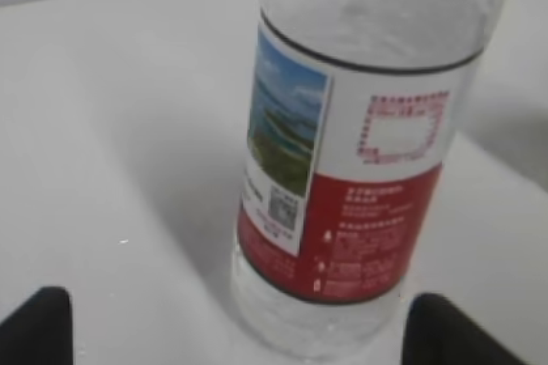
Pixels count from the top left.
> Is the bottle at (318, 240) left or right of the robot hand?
That's right.
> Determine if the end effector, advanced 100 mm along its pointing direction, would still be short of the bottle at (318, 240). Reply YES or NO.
NO
